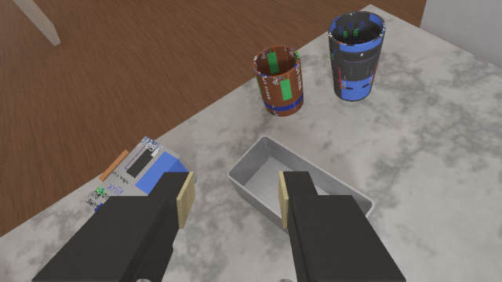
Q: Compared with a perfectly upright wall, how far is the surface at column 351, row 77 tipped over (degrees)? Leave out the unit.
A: 4
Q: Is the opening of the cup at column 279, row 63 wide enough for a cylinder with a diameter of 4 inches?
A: nope
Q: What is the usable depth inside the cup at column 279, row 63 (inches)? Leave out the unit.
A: 3
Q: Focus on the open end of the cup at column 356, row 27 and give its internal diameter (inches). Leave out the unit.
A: 2
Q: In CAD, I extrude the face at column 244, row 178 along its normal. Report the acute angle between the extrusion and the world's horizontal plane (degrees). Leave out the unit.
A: 1
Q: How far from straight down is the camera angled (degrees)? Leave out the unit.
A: 37
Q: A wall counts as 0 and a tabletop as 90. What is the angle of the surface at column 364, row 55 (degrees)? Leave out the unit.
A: 3
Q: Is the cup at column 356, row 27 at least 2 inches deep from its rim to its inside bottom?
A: yep
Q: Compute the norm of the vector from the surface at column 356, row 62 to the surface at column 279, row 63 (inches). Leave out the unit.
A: 4
